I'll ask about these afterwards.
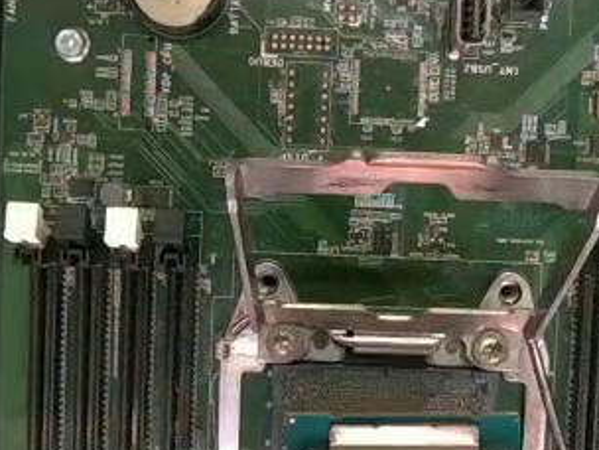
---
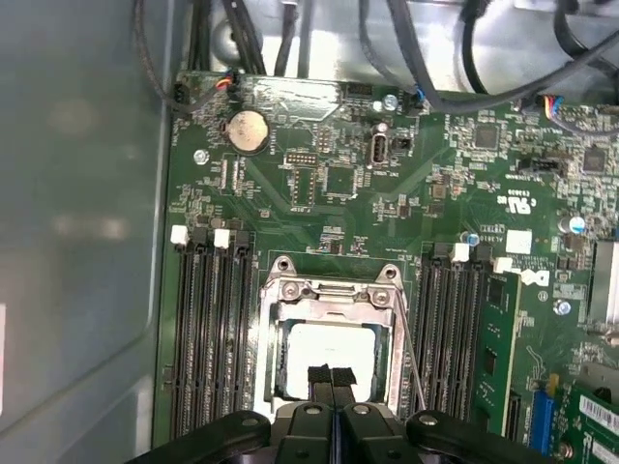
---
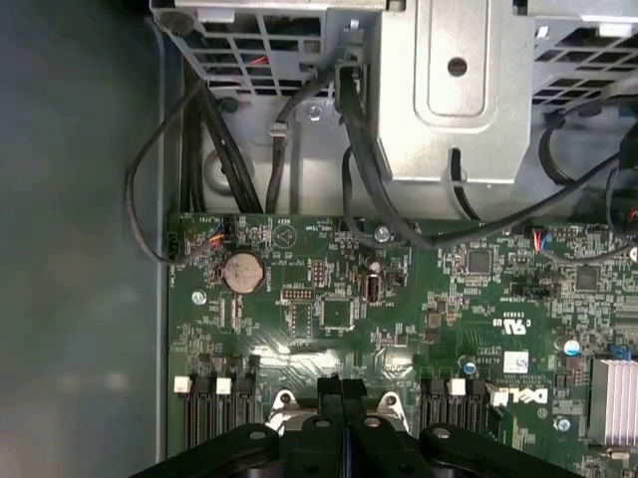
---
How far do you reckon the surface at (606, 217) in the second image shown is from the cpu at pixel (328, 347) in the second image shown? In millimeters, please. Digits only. 164
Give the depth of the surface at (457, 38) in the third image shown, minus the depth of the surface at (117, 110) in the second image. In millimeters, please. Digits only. -27
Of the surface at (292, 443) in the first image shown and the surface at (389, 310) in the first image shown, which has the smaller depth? surface at (292, 443) in the first image shown
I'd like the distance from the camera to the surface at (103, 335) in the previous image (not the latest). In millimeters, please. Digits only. 151
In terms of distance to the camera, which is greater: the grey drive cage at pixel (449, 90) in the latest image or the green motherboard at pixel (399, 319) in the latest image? green motherboard
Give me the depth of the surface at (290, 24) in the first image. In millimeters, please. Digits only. 181
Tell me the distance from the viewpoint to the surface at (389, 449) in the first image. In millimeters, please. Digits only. 145
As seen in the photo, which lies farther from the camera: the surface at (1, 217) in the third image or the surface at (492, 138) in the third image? surface at (492, 138) in the third image
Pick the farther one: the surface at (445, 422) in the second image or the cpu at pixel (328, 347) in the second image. cpu at pixel (328, 347) in the second image
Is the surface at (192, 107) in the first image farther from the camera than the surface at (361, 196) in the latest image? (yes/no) No
